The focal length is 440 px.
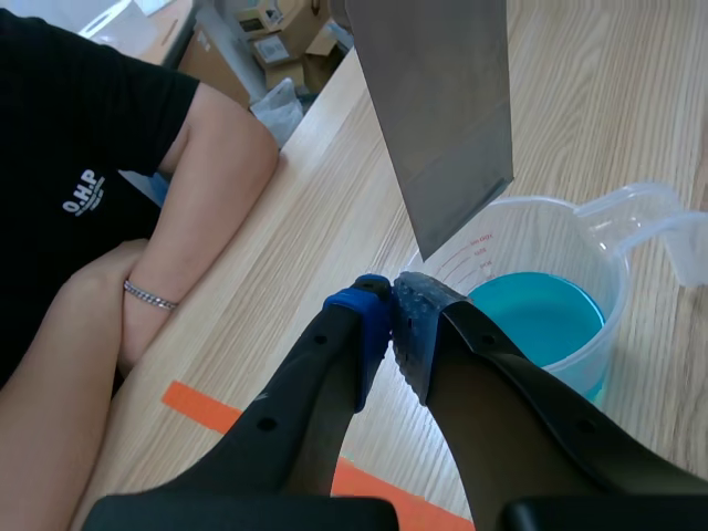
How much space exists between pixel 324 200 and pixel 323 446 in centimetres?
35.5

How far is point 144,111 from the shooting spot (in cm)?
42.7

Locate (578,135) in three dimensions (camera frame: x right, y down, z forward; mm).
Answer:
(166, -104, 323)

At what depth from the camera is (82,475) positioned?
329 millimetres

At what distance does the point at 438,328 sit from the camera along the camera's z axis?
3.81 inches

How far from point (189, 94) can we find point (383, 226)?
25.4cm

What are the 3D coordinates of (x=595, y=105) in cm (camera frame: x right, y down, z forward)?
(18.5, -13.1, 33.3)

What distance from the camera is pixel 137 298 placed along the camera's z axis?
40.7 cm

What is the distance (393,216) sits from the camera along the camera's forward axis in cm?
36.3

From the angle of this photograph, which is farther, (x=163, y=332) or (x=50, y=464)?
(x=163, y=332)

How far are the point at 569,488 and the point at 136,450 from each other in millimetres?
361

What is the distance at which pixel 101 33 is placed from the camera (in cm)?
107.3

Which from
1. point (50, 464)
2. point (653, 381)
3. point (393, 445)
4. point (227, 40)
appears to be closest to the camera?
point (653, 381)

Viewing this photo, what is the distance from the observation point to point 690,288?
22.7 cm

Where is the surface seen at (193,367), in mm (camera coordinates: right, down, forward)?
(-138, 78, 365)

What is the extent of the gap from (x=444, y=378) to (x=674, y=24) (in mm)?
409

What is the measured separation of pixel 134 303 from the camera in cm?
40.5

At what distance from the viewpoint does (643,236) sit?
166mm

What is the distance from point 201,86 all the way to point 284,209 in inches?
6.33

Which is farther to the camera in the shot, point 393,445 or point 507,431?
point 393,445

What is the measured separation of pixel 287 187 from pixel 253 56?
1.866m

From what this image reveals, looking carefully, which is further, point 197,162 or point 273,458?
point 197,162

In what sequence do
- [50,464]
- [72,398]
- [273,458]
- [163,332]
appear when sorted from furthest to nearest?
1. [163,332]
2. [72,398]
3. [50,464]
4. [273,458]
